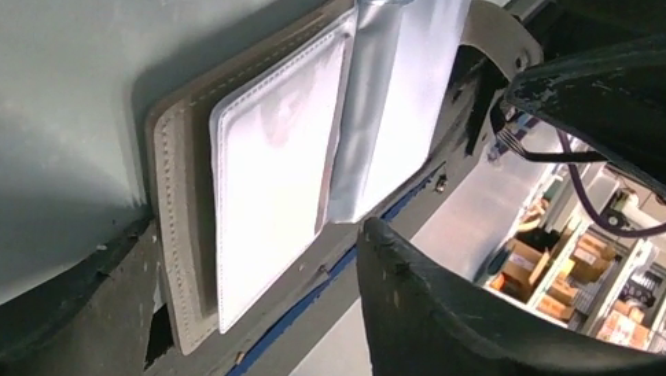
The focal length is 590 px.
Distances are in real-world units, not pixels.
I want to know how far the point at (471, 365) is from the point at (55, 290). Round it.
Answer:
0.06 m
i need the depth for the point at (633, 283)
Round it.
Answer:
4.25 m
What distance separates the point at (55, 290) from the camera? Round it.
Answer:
0.09 m
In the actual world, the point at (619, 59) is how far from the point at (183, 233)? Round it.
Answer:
0.14 m
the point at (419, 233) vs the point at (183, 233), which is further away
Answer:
The point at (419, 233)
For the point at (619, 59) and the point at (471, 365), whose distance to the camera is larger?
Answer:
The point at (619, 59)
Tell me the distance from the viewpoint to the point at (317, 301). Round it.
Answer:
0.28 m
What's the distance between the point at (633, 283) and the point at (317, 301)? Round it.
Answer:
4.48 m
